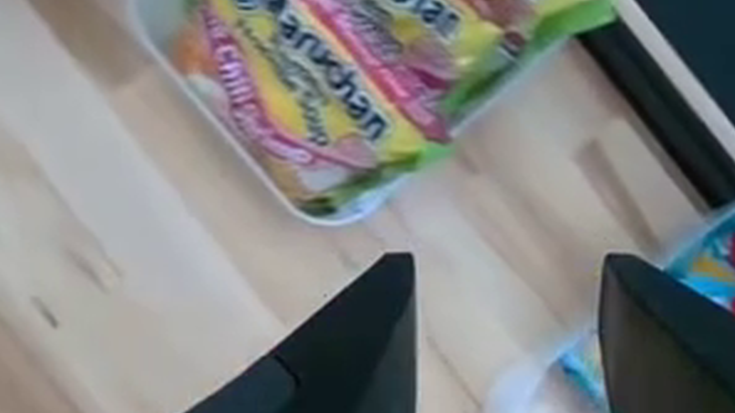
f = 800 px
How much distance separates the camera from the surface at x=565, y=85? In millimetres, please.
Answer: 445
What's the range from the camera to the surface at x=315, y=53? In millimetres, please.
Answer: 323
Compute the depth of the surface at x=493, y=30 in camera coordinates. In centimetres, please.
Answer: 33.2
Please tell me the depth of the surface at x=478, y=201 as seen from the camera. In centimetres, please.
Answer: 43.0
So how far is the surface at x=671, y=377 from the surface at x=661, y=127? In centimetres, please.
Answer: 39.5
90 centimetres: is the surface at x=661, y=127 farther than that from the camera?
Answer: no
